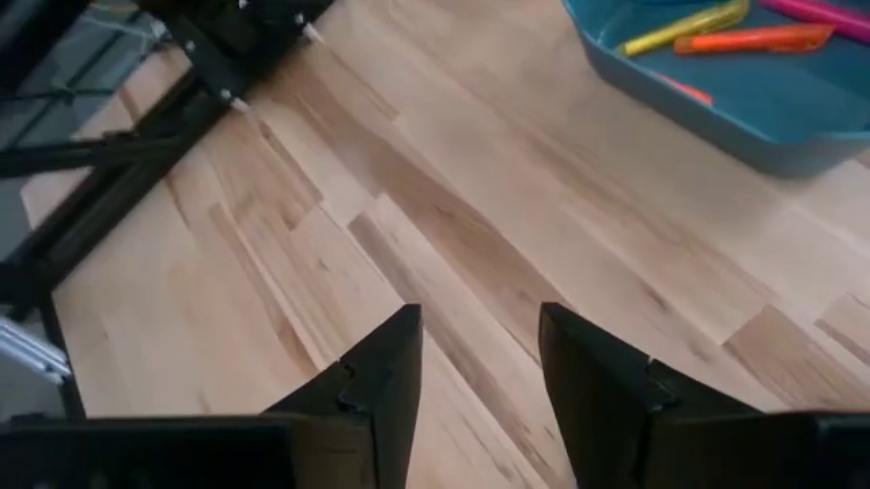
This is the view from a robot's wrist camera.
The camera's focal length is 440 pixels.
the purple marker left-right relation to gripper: Right.
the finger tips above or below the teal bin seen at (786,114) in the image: Below.
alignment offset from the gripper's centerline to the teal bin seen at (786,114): 8.2 inches to the right, 1.4 inches up.
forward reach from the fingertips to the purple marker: 8.1 inches.
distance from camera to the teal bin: 10.9 inches.
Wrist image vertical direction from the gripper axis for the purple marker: Up.
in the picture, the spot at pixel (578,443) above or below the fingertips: Below.
